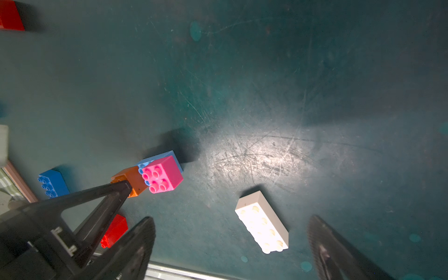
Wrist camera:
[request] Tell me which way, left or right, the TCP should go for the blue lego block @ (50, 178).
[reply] left
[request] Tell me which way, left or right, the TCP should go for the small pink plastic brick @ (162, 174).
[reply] left
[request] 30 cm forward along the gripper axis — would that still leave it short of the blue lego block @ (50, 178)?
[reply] no
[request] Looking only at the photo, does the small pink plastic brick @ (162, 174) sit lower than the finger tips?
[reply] no
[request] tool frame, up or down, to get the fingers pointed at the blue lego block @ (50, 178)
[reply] down
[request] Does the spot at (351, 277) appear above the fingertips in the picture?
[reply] no
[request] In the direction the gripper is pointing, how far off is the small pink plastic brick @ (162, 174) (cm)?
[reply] 7.5 cm
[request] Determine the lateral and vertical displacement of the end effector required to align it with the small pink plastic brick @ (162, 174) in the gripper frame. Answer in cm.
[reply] left 7.1 cm, down 2.3 cm
